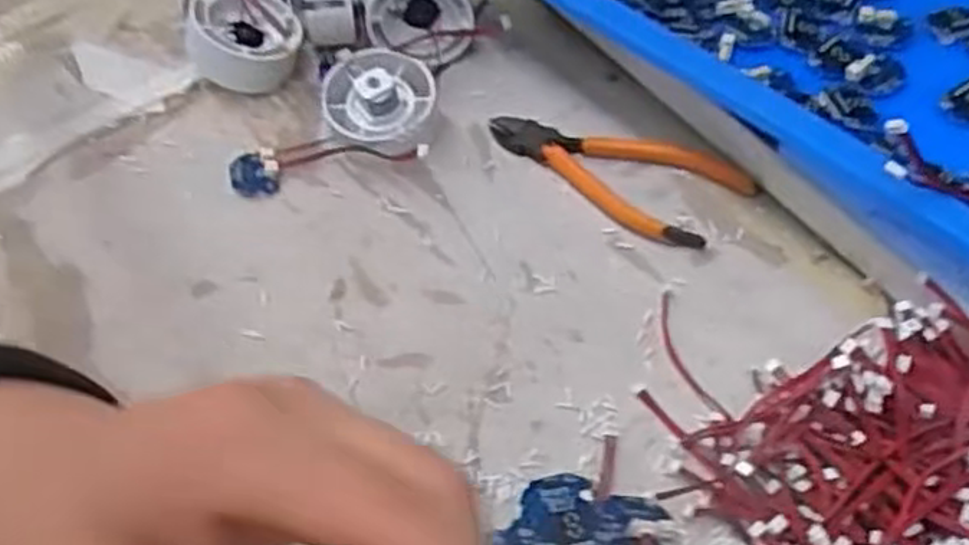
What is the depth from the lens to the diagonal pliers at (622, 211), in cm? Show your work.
Edge pixels: (491, 136), (757, 193)
Actual size across the line of sight ≈ 13.1 cm
Apparent size = √((757 − 491)² + (193 − 136)²) = 272 px
Focal length ≈ 960 px
Depth = focal length × actual size ÷ apparent size = 960 × 13.1 ÷ 272 = 46.2 cm
